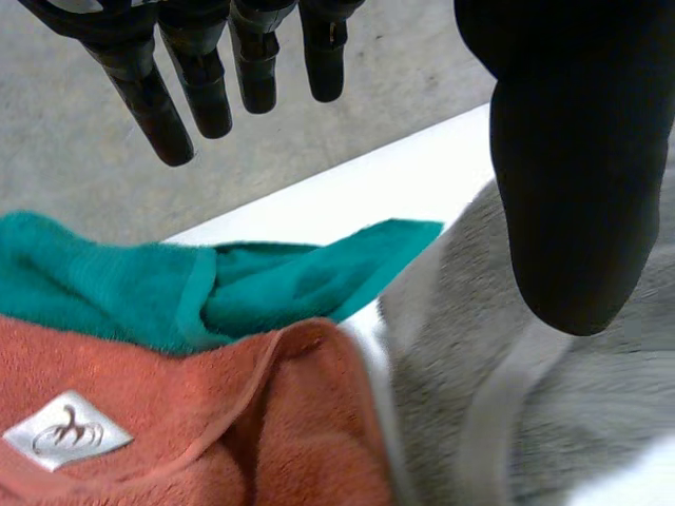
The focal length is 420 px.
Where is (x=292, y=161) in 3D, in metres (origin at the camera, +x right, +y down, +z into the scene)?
(-0.076, -0.157, 0.684)

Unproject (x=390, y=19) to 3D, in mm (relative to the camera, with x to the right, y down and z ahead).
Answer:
(84, -383, 663)

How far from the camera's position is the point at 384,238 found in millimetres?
332

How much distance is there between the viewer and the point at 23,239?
0.976 ft

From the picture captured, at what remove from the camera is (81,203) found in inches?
23.67

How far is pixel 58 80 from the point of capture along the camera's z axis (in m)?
0.546

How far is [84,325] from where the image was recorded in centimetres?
26.1

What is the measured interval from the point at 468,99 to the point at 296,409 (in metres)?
0.712

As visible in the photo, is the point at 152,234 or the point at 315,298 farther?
the point at 152,234

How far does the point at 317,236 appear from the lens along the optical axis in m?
0.407

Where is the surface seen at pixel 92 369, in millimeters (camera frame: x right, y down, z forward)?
(-145, 67, 242)

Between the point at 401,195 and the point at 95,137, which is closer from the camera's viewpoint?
the point at 401,195

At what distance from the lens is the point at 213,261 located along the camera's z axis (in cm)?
36.0

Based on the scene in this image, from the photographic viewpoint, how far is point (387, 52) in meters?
0.678

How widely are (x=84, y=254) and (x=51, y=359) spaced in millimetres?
94

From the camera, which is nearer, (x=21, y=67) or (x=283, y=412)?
(x=283, y=412)

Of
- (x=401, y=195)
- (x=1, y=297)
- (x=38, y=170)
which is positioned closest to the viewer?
(x=1, y=297)

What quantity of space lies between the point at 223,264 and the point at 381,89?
47.0cm

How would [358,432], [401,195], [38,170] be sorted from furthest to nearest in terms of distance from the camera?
[38,170], [401,195], [358,432]

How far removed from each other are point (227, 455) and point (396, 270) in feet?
0.536

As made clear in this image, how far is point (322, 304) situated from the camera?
27.0 cm

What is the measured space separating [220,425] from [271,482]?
0.121 feet

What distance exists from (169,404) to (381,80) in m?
0.621
